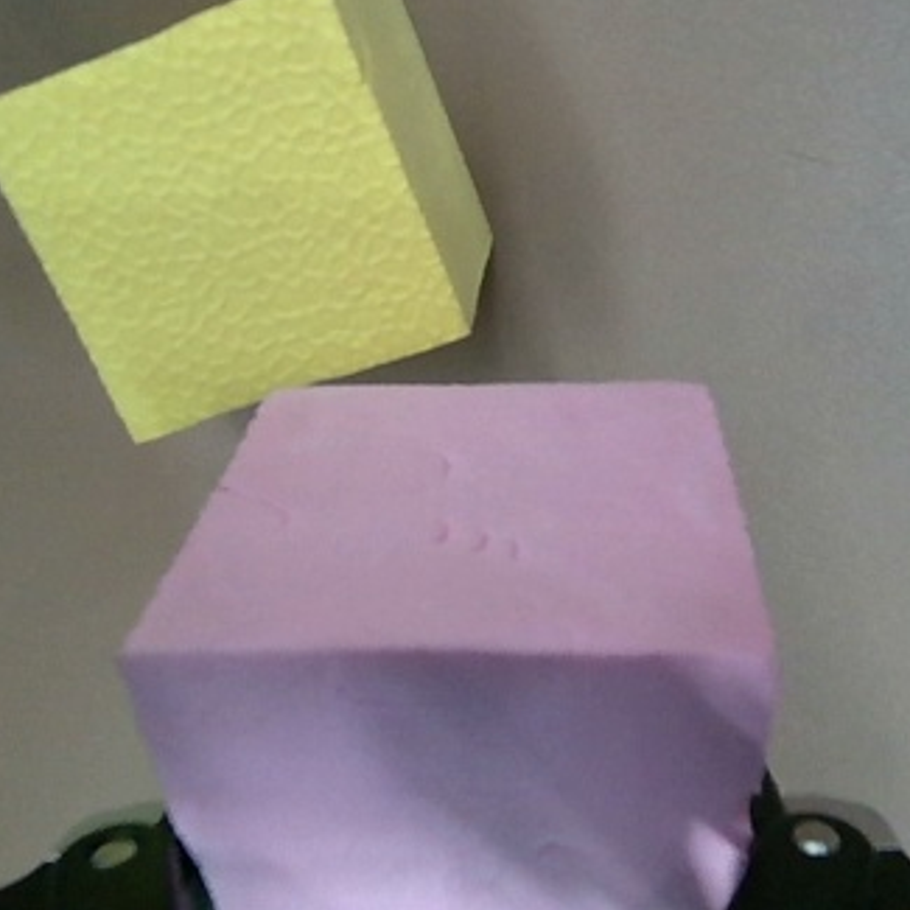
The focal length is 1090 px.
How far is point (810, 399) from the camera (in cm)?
23.9
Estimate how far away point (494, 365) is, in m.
0.242
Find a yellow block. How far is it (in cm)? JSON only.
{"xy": [245, 203], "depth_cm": 16.7}
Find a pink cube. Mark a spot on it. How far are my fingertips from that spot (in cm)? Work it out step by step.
Where the fingertips would meet: pixel (494, 729), depth: about 16.4 cm
Pink cube: pixel (452, 667), depth: about 10.4 cm
Forward = object depth - fingertip depth = 10.4 - 16.4 = -6.0 cm
Right of the fingertips: about 0.0 cm
Down from the fingertips: about -2.8 cm
Straight-line distance = sqrt(forward^2 + right^2 + down^2) = sqrt((-6.0)^2 + 0.0^2 + (-2.8)^2) = 6.6 cm
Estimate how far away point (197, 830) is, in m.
0.116
